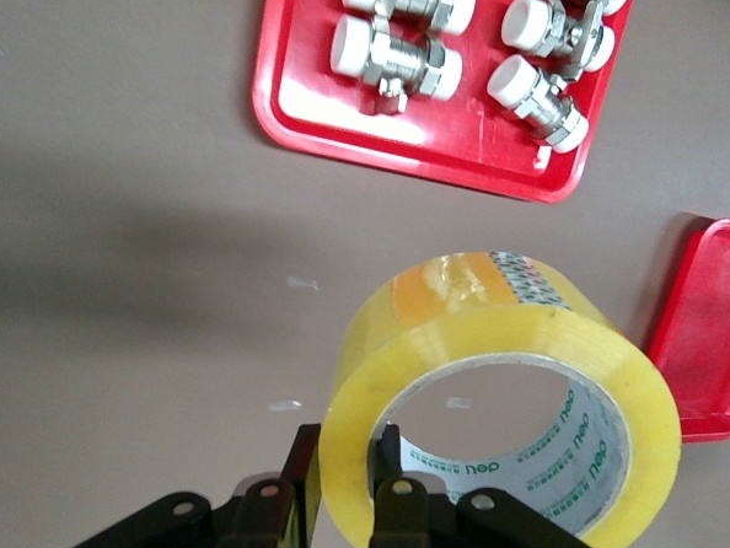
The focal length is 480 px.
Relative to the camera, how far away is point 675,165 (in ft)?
1.840

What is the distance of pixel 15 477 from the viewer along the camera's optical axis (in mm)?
406

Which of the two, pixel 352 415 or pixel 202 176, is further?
pixel 202 176

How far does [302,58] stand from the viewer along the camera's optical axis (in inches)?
15.07

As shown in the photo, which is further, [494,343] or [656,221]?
[656,221]

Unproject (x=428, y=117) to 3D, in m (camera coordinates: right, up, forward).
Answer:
(0.058, 0.144, 0.434)

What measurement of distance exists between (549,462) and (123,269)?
346 millimetres

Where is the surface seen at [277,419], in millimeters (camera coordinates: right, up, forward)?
(-87, -145, 477)

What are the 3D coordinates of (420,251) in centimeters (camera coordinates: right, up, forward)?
(5.6, 2.3, 47.7)

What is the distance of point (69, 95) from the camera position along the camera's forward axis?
1.116 ft

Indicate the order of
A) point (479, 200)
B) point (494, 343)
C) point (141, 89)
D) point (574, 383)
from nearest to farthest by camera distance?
point (494, 343) → point (574, 383) → point (141, 89) → point (479, 200)

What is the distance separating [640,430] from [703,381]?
0.714 meters

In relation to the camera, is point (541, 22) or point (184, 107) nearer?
point (184, 107)

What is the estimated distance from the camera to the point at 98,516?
1.454 feet

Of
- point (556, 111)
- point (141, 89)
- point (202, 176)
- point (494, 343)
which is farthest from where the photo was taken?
point (556, 111)

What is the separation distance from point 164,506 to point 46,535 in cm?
43.7

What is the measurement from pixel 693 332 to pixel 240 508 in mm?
731

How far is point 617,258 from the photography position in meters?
0.573

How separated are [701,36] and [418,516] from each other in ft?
2.088

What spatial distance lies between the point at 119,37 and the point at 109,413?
0.303 m

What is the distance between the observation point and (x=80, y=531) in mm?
441

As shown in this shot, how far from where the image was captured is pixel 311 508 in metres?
0.139

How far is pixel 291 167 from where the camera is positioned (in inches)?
16.09
